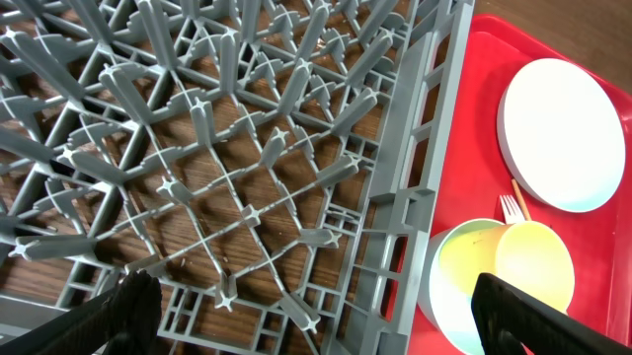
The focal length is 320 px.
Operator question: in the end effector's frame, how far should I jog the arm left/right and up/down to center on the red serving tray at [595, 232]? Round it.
34 cm right / 16 cm down
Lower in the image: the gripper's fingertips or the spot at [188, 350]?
The spot at [188, 350]
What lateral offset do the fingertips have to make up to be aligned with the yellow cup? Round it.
16 cm right
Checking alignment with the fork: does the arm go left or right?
Right
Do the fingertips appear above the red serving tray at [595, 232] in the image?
No
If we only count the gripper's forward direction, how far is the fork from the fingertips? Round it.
23 cm
